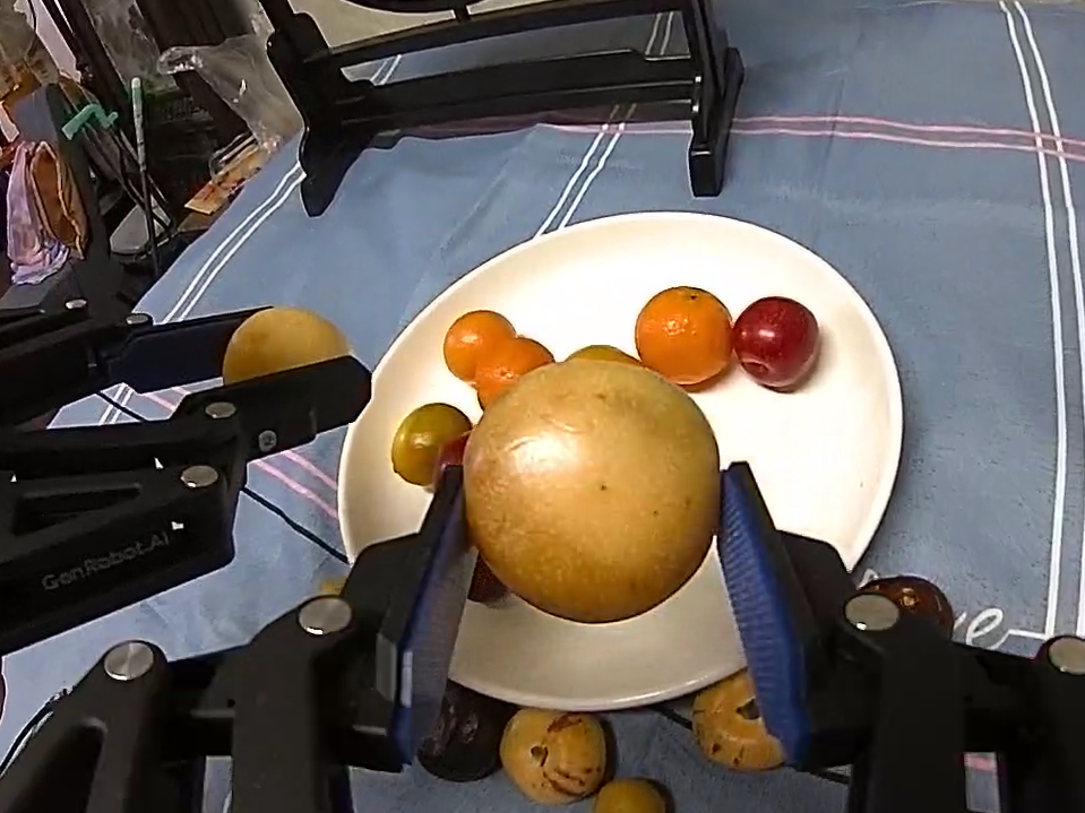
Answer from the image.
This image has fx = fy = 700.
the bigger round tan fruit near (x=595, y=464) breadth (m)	0.04
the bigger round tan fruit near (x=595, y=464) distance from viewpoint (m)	0.10
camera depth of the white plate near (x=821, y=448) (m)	0.28
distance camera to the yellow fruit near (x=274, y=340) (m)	0.17
